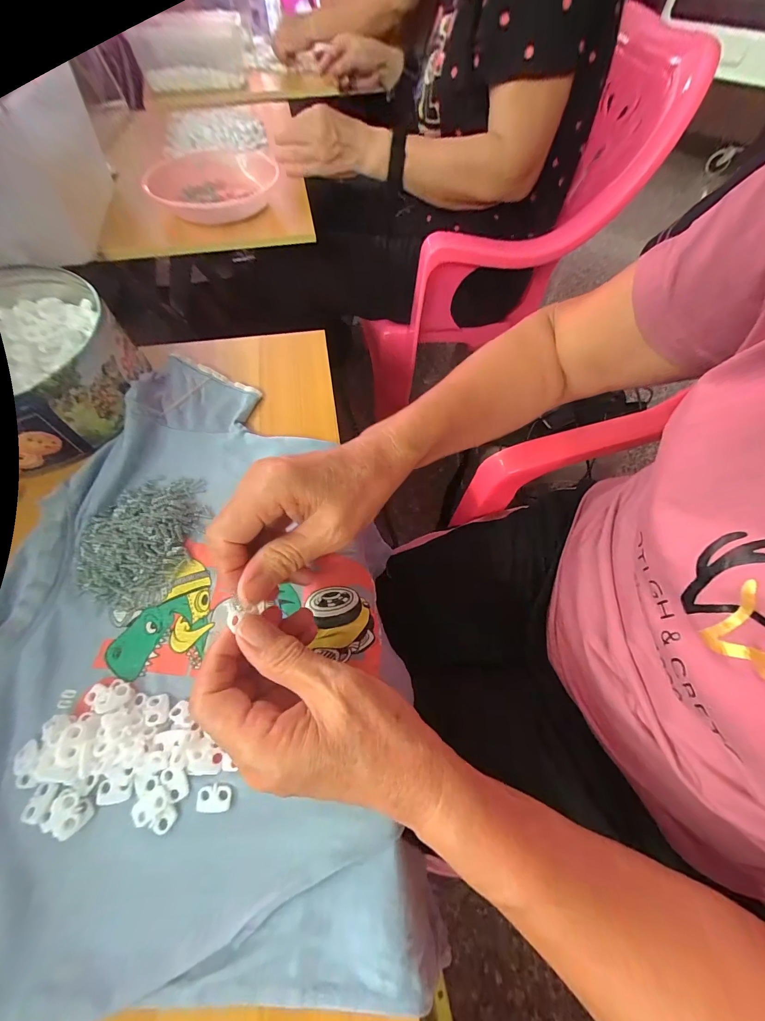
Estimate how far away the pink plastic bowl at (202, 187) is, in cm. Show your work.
Edge pixels: (141, 181), (277, 181)
Actual size ≈ 21.3 cm
Apparent size = 277 − 141 = 136 px
Focal length ≈ 360 px
Distance = focal length × actual size ÷ apparent size = 360 × 21.3 ÷ 136 = 56.4 cm
